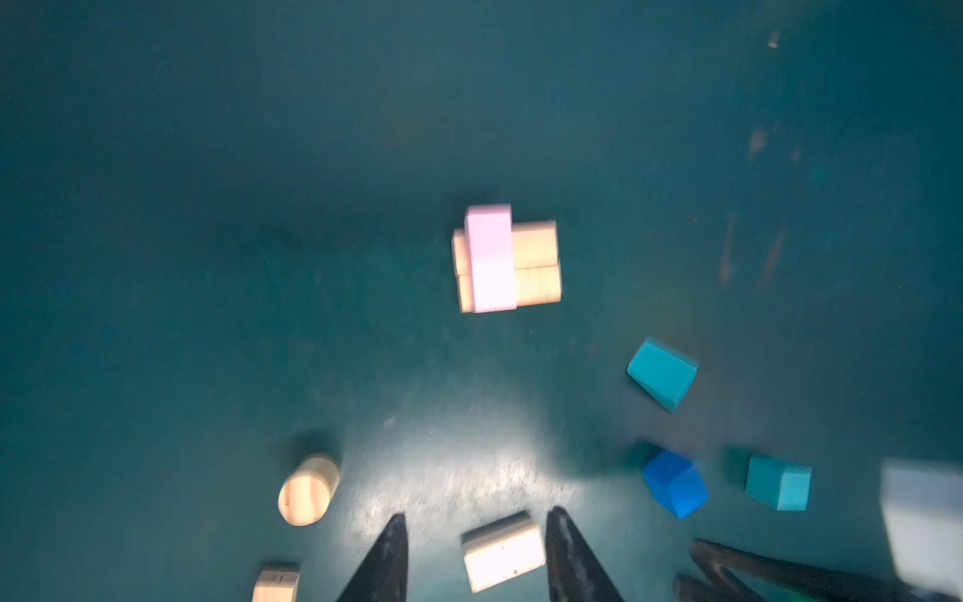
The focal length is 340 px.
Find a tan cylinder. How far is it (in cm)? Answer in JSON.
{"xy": [309, 487], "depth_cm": 21.0}
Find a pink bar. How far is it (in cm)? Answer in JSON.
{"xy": [486, 218], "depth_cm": 22.1}
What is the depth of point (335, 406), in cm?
23.9
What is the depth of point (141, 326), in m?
0.215
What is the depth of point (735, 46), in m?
0.277
